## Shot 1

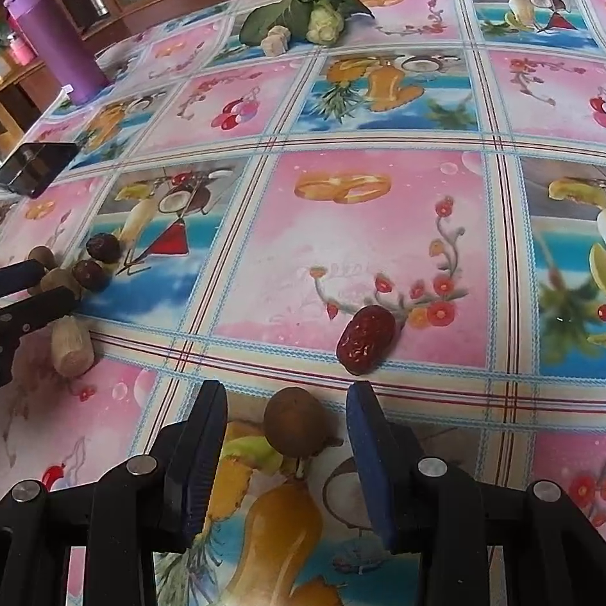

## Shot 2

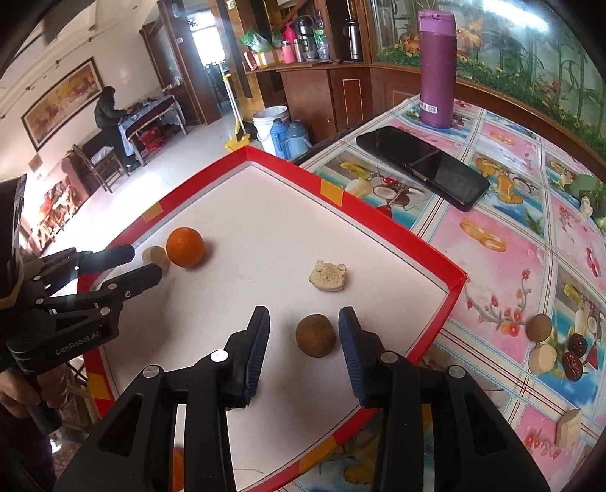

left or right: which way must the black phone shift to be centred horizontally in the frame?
left
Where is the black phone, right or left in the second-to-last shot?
left
